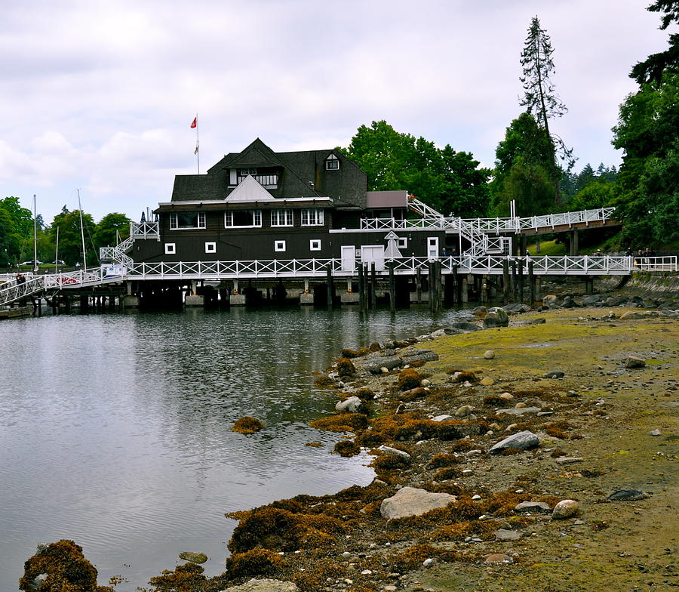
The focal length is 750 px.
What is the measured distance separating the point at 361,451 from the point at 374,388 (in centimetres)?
675

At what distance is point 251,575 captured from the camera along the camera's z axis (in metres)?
10.0

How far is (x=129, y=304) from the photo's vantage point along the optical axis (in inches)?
2608

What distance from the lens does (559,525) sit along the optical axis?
9.82 m

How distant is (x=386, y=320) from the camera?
157 feet

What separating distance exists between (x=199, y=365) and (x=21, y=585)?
2092 cm

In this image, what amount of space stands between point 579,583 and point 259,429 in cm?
1197

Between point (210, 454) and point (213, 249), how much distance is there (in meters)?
52.6

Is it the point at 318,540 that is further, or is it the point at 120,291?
the point at 120,291

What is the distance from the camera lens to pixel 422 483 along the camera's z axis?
13055 mm

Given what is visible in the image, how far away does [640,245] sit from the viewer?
58156mm

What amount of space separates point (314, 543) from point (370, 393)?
10.6 m

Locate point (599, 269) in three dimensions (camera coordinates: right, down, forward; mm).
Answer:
(18684, -1871, 54062)

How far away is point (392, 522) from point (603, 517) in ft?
9.61

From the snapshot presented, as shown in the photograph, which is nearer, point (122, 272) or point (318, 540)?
point (318, 540)

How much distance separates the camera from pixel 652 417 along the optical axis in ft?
47.4

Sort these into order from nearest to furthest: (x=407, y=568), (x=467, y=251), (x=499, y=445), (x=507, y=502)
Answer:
(x=407, y=568) < (x=507, y=502) < (x=499, y=445) < (x=467, y=251)

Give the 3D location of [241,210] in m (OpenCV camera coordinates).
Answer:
(-8.93, -7.76, 68.19)

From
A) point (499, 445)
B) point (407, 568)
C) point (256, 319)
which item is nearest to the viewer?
point (407, 568)

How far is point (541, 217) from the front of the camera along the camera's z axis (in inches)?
2687

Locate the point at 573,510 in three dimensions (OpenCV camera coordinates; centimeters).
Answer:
(311, 285, 999)

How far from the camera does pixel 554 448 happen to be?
13.5 meters
